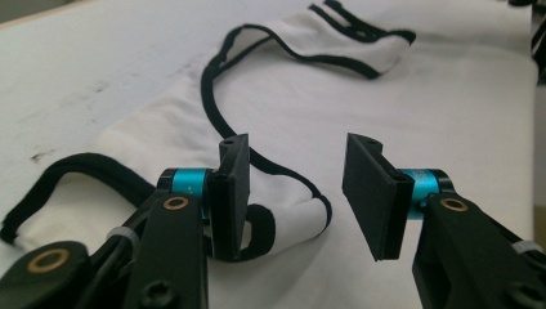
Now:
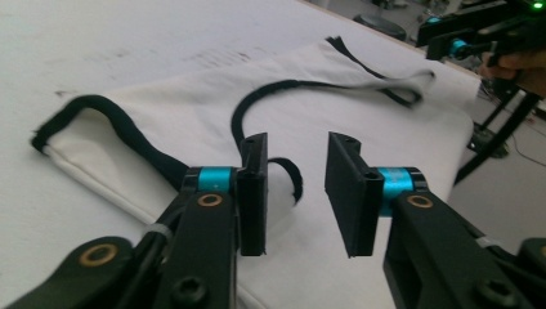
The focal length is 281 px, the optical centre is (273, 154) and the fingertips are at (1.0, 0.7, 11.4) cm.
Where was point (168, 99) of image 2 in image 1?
[151, 125]
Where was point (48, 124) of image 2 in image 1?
[15, 210]
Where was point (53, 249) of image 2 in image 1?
out of view
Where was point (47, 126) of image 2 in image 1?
[13, 214]
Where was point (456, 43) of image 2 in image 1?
out of view
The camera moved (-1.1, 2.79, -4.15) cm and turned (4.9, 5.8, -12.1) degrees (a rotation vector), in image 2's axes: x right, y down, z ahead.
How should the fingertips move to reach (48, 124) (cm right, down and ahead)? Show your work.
In image 1: (15, 210)
Lens distortion: small
Corrected for the turn = (15, 210) rotated by (-4.9, -5.8, 12.1) degrees = (-57, 177)
Shift in x = -57 - 48 = -105 px
Pixels from centre = -57 - 273 = -330 px
Depth = (focal length * move right - pixels from centre * move ahead) / shift = (281 * (-1.1) - (-330) * (-4.15)) / (-105) = (-309.1 - 1369.5) / (-105) = -1678.6 / (-105) = 16.0 cm
Right of the camera ≈ -13.0 cm
Down from the camera ≈ -1.8 cm
From the fingertips = (right, down, depth) - fingertips = (-13.0, -1.8, 16.0) - (1.0, 0.7, 11.4) = (-14.0, -2.5, 4.6) cm
Between the fingers? no
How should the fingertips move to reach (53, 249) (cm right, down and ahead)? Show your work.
In image 1: out of view, so can't triangulate
Depth ≈ 12.6 cm
Right of the camera = (x - centre x) * depth / focal length = (53 - 273) * 12.6 / 281 = -9.9 cm
Down from the camera = (y - centre y) * depth / focal length = (249 - 154) * 12.6 / 281 = 4.3 cm
From the fingertips = (right, down, depth) - fingertips = (-9.9, 4.3, 12.6) - (1.0, 0.7, 11.4) = (-10.9, 3.6, 1.2) cm
Between the fingers? no
